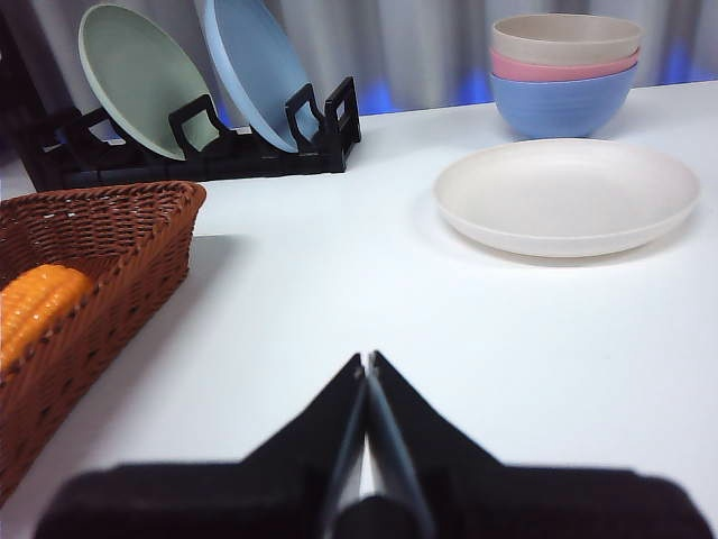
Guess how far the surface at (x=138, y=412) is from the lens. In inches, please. 11.5
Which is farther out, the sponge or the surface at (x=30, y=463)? sponge not visible
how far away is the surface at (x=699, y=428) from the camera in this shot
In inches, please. 9.3
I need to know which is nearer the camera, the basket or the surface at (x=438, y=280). surface at (x=438, y=280)
